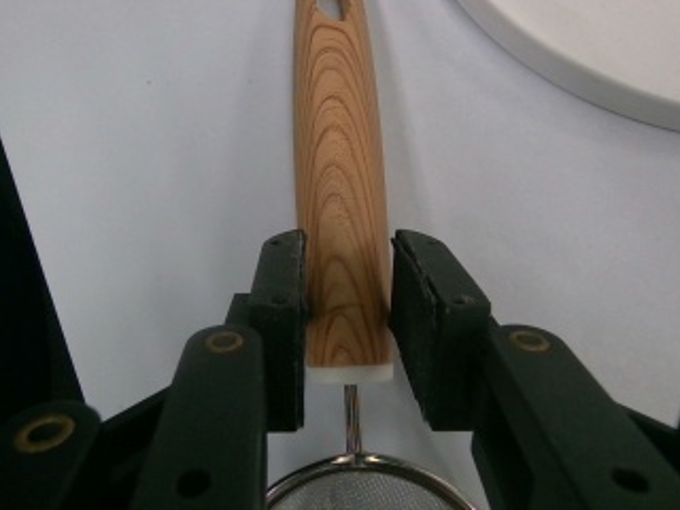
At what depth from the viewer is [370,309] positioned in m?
0.09

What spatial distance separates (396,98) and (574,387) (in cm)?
9.9

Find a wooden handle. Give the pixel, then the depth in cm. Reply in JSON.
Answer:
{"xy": [343, 200], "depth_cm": 11.3}

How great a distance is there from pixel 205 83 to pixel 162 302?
2.81 inches

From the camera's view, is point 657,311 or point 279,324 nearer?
point 279,324

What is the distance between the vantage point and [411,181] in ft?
0.44

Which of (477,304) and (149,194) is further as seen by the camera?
(149,194)

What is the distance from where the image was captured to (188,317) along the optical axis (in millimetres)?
141

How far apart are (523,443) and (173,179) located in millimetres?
125

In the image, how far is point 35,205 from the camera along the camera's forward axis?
0.503 ft

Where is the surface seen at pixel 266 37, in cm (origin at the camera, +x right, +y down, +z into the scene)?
(-2.3, -6.9, 14.5)

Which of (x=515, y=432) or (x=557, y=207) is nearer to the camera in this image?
(x=515, y=432)

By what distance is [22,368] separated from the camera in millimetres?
206

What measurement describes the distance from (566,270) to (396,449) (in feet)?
0.22

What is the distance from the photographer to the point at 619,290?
123 millimetres

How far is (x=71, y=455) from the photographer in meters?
0.05

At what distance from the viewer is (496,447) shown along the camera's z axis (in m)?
0.07

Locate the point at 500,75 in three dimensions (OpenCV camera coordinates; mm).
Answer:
(45, -51, 132)
